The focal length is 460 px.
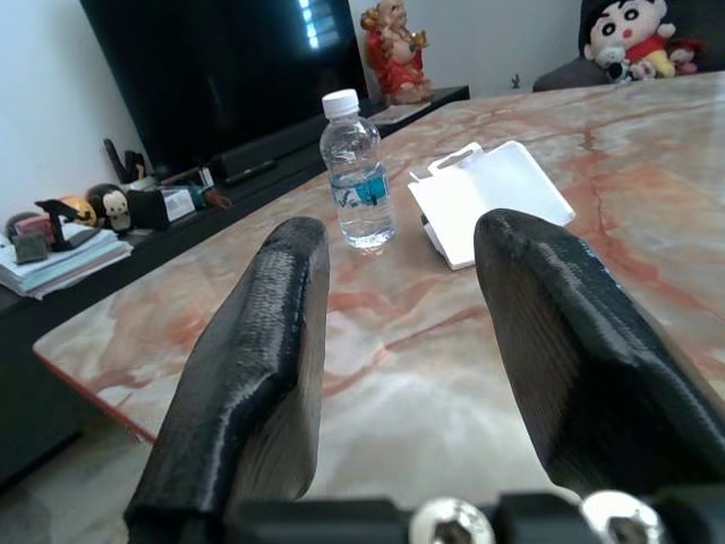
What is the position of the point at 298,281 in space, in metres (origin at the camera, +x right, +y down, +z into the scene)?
(-0.009, 0.002, 0.067)

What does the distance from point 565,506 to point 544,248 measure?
0.036 metres

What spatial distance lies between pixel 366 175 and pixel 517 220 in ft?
1.024

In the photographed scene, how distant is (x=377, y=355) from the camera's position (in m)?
0.276

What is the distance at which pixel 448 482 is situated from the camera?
0.621 feet

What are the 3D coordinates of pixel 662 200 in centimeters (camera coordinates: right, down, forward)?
(24.7, -5.5, 36.8)

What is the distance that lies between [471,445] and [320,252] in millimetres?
157

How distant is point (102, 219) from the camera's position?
133.3 centimetres

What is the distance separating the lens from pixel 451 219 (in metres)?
0.352

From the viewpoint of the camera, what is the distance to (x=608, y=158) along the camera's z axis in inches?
18.87

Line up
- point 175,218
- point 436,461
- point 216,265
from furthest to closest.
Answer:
point 175,218, point 216,265, point 436,461

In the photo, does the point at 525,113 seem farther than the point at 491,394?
Yes

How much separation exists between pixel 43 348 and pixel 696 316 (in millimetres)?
482

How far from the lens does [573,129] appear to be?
592 mm

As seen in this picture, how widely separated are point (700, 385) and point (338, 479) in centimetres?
17.1

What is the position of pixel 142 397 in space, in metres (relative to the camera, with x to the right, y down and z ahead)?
(-0.140, 0.084, 0.298)

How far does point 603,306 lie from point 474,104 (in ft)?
2.950

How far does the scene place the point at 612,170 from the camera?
0.446m

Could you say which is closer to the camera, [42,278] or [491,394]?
[491,394]

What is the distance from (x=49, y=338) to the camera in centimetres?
41.5

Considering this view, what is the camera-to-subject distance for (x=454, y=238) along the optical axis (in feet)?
1.132

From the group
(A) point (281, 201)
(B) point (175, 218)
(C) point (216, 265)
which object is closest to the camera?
(C) point (216, 265)

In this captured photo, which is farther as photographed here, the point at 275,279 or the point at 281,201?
the point at 281,201
